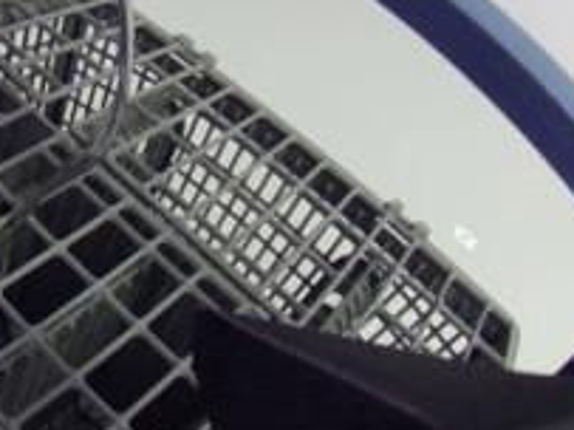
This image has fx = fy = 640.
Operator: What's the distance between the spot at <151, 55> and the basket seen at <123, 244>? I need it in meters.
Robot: 0.080 m.
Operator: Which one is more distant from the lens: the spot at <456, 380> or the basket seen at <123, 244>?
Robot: The basket seen at <123, 244>.
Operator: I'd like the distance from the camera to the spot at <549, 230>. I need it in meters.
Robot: 0.510 m.
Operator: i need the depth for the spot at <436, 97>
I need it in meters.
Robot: 0.566 m.
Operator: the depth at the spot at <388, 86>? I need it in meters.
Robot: 0.540 m.
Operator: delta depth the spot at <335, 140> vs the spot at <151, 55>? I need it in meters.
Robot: 0.235 m.
